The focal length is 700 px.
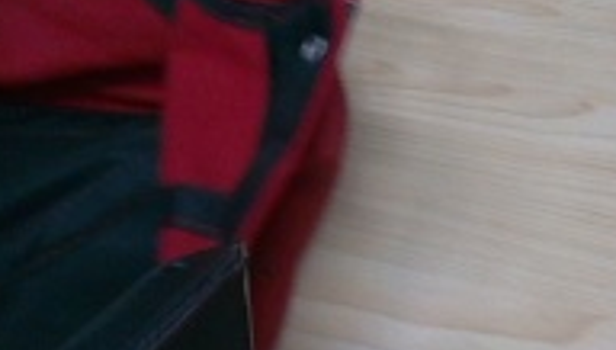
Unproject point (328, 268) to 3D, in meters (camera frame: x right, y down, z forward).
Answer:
(0.007, 0.030, 0.224)

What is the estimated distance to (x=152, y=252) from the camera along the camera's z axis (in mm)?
228

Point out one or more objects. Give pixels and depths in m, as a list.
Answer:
- cap (14,175): 0.256 m

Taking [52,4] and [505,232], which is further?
[52,4]

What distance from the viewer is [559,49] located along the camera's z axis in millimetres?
287

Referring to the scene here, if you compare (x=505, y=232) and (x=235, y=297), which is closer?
(x=235, y=297)

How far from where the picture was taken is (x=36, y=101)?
0.275 metres

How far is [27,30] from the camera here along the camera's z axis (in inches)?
10.46

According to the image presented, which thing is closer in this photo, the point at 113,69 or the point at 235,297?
the point at 235,297

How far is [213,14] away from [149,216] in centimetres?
6.7

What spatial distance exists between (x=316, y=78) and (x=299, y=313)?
70 millimetres

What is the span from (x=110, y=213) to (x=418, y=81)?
0.124m

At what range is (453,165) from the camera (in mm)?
248

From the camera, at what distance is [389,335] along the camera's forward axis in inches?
8.04

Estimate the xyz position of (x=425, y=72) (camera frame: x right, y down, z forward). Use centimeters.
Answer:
(4.8, -4.1, 28.4)

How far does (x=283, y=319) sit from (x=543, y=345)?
0.257 feet

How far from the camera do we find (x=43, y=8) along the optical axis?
265 millimetres

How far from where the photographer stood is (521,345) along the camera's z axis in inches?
7.70
